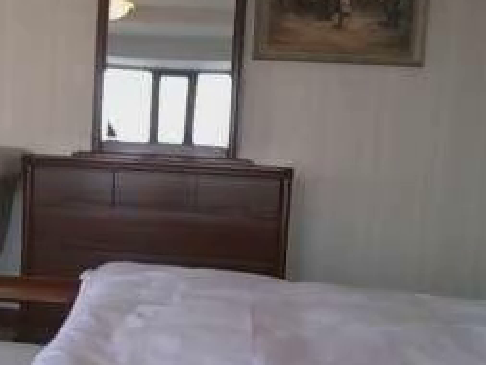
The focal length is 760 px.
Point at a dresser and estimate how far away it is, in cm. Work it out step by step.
Pixel: (100, 210)
Edges: (25, 215), (287, 215)
Span in pixels = 287 - 25 = 262 px
True span ≈ 111.3 cm
Depth = focal length · true span / span in pixels = 760 · 111.3 / 262 = 322.9 cm
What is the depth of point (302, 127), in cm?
361.1
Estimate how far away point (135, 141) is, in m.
3.640
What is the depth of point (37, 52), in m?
3.647
